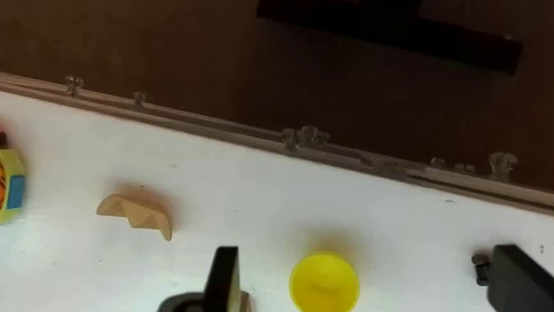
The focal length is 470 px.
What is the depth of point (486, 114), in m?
1.039
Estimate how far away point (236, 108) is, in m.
1.142
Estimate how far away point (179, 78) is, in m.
1.159
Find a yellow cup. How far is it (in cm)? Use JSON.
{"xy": [323, 278], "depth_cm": 40.6}
